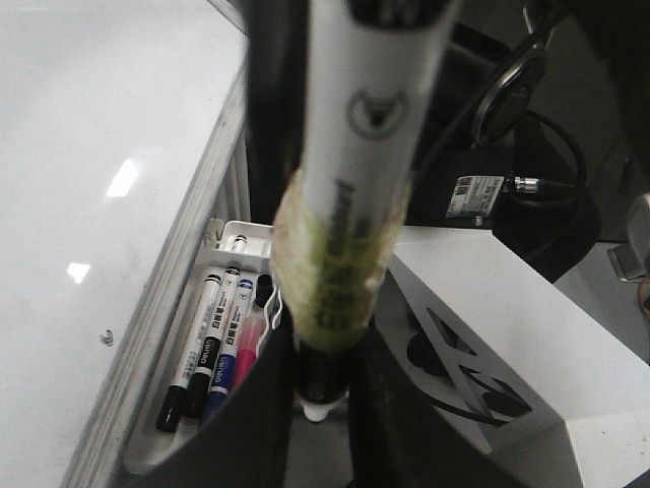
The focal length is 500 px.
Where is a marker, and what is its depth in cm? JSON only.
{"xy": [199, 381], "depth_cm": 38.9}
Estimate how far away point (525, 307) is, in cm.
42.6
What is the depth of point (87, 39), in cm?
31.1
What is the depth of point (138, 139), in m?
0.308
